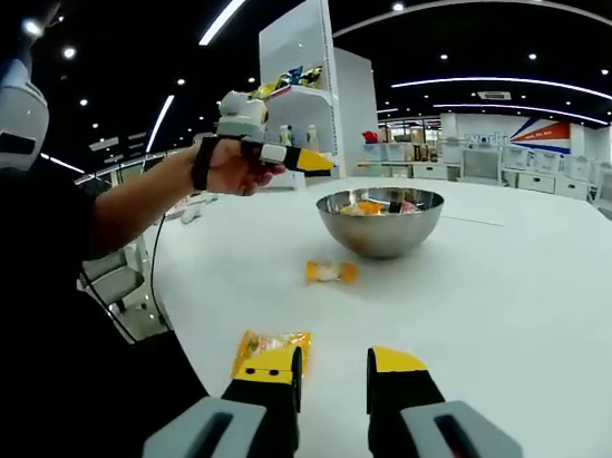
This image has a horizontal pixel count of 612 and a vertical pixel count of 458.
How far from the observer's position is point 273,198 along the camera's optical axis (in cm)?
100.0

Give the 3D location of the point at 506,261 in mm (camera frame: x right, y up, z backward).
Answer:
(306, -48, -263)

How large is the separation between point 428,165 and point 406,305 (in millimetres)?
2417

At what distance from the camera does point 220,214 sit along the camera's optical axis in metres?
0.878

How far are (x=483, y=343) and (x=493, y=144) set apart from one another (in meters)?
2.315

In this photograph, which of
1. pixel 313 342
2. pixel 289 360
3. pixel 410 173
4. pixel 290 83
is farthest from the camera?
pixel 410 173

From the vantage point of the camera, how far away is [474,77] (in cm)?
313.0

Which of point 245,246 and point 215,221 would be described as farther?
point 215,221

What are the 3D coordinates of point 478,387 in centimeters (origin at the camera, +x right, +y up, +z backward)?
(12.8, -12.2, -11.2)

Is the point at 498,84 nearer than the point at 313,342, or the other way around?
the point at 313,342

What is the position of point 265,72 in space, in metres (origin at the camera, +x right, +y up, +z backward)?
(-0.346, 1.209, -1.524)

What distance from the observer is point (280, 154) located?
30.9 cm

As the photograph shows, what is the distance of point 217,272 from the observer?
0.387m

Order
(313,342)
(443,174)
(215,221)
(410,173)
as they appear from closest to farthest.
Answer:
1. (313,342)
2. (215,221)
3. (443,174)
4. (410,173)

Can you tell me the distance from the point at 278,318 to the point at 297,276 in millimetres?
94

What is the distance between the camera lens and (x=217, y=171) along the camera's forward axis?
331 mm

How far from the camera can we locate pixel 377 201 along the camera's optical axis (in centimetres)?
40.9

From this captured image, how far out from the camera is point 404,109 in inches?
205.46

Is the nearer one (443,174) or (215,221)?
(215,221)

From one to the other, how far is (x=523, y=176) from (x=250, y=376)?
2504 millimetres

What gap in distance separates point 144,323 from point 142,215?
1.560 meters

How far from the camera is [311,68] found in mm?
1219

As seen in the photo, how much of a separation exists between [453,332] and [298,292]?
0.632 ft
